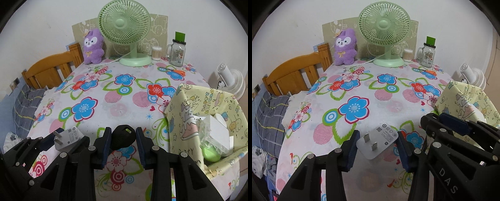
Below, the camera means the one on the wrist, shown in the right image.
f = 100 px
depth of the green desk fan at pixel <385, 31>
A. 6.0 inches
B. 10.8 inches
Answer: B. 10.8 inches
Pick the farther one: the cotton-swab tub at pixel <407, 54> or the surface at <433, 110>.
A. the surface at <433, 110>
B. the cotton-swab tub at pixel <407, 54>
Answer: B. the cotton-swab tub at pixel <407, 54>
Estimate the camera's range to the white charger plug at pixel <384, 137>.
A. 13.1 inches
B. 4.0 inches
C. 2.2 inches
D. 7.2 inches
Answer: B. 4.0 inches
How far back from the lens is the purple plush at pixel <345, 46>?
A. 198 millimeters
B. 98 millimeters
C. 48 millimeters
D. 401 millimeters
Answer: D. 401 millimeters
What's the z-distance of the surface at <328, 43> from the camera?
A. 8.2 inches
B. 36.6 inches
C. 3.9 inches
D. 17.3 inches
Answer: D. 17.3 inches
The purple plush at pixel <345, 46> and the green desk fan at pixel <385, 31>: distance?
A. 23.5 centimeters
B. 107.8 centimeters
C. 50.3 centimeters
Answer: A. 23.5 centimeters
